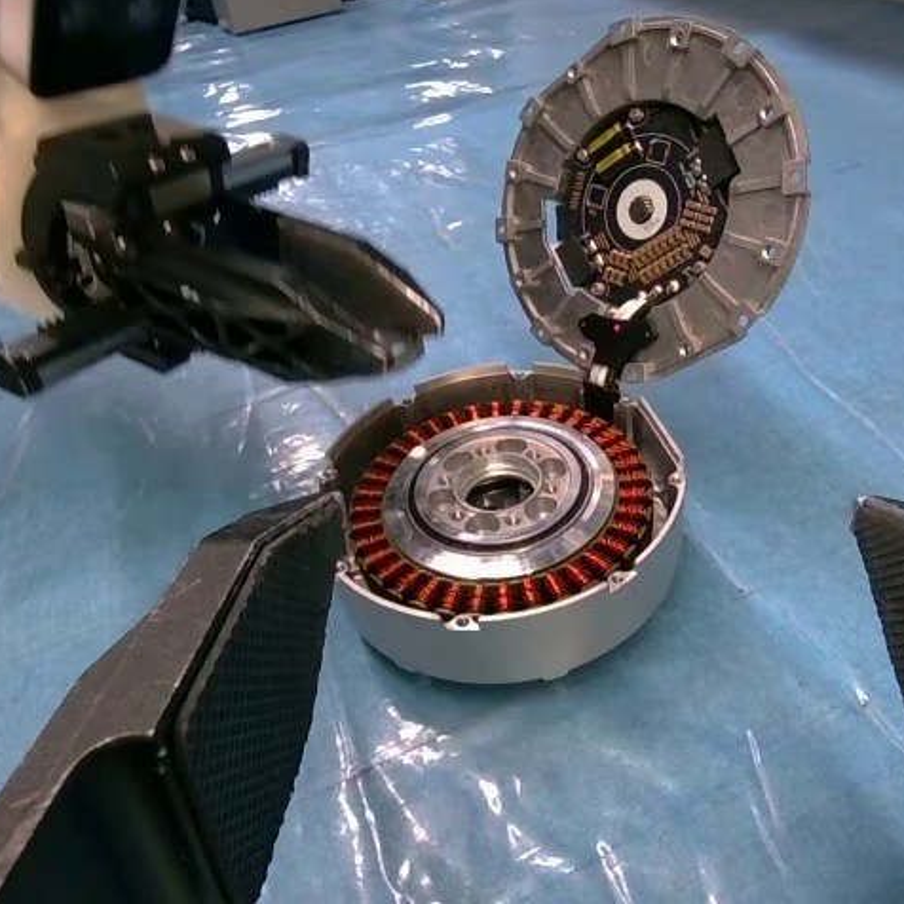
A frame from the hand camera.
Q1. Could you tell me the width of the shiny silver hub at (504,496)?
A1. Something like 5.8 cm.

